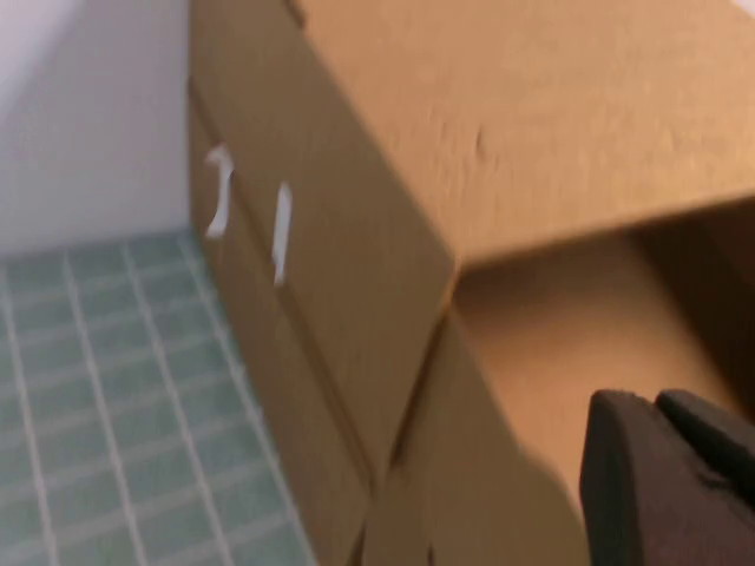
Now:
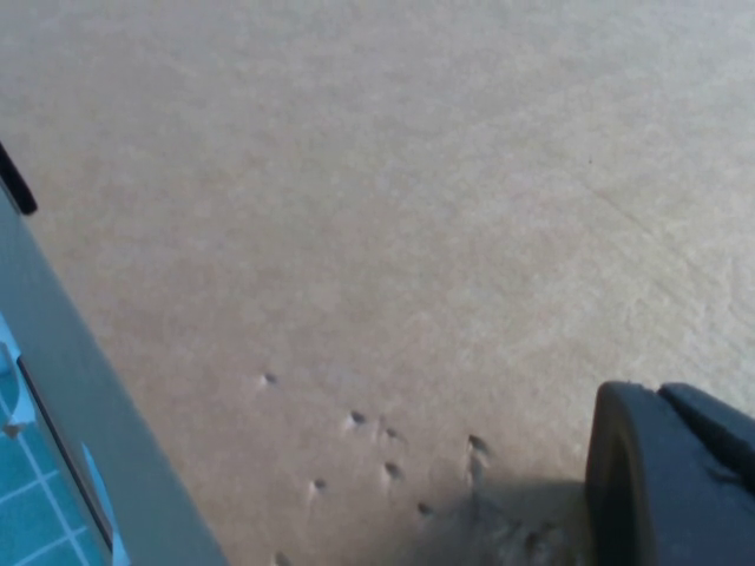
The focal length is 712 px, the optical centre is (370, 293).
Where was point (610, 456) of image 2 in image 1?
on the gripper
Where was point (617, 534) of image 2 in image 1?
on the gripper
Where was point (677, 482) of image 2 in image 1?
on the gripper
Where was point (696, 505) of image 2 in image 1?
on the gripper
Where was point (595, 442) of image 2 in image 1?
on the gripper
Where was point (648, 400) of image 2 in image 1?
on the gripper
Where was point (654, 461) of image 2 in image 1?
on the gripper
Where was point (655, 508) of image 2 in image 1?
on the gripper
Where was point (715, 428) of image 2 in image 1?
on the gripper
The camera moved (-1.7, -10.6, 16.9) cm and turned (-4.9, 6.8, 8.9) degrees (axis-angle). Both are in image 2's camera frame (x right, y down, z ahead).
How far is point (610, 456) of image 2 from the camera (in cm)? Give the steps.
Same point in image 1: it moves with the camera, so can't triangulate
Depth by eye ≈ 10.4 cm
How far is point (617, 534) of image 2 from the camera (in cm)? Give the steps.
Same point in image 1: it moves with the camera, so can't triangulate
Depth by eye ≈ 10.0 cm
